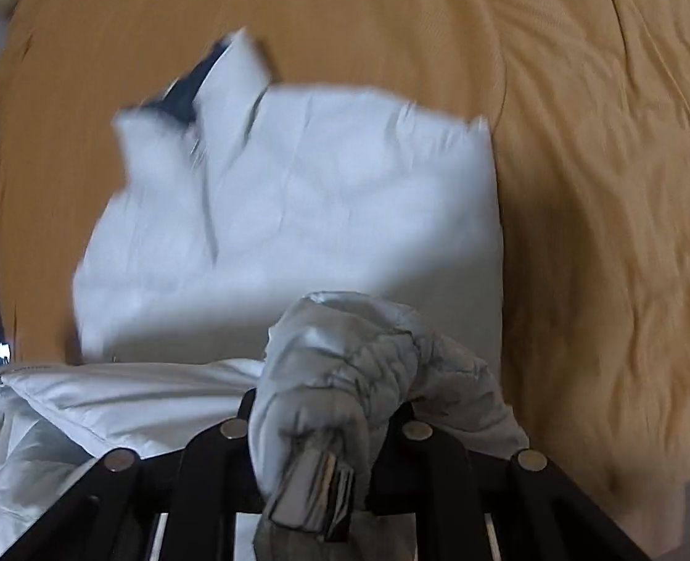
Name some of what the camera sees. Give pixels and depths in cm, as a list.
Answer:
- orange bedspread (604, 131): 22.1 cm
- jacket (302, 218): 27.5 cm

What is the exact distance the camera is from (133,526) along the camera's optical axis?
2.19 inches

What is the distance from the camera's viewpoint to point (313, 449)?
2.87 inches

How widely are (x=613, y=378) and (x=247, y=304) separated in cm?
28.9

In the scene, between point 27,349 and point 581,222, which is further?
point 27,349

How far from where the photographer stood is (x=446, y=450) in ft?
0.25

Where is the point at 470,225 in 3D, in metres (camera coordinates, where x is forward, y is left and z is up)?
(0.243, -0.084, 0.036)

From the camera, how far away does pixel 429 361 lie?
0.332 feet

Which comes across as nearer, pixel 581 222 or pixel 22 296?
pixel 581 222

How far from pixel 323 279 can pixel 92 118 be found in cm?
53.3

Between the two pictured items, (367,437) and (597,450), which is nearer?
(367,437)

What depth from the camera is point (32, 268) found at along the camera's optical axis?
60.0cm

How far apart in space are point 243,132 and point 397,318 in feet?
0.88

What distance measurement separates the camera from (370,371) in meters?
0.09

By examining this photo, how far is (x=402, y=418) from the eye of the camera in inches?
3.62

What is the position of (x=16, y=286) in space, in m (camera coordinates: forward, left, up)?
(0.641, 0.754, -0.025)

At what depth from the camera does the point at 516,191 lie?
25.3 cm

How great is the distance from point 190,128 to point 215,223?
0.11 meters
